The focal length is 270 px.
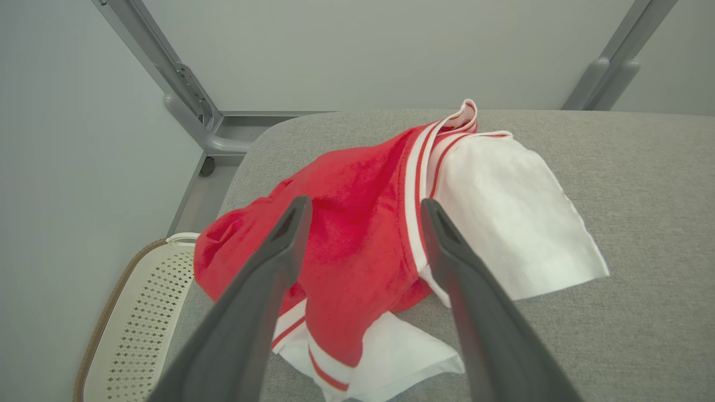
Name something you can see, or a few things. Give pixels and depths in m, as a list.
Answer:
- perforated cream basket (140, 312): 0.484 m

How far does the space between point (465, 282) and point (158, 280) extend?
63.1 cm

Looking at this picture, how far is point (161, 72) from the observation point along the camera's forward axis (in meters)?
0.568

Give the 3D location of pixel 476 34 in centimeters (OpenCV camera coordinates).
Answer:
(24.3, -31.8, 54.4)

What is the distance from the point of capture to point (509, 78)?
616mm

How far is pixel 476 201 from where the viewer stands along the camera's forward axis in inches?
7.29

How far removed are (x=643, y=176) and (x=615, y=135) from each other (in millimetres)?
62

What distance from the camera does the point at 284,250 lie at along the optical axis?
3.13 inches

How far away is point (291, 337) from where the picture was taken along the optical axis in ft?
0.643

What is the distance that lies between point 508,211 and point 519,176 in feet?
0.077

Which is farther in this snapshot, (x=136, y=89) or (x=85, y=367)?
(x=136, y=89)

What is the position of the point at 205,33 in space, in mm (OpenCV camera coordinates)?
(-336, -353, 594)

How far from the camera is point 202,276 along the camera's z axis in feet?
0.698

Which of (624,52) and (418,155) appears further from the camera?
(624,52)

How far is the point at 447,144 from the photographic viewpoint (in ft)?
0.681

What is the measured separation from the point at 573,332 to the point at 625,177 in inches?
6.69

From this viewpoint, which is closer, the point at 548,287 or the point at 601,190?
the point at 548,287

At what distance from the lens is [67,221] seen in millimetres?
393
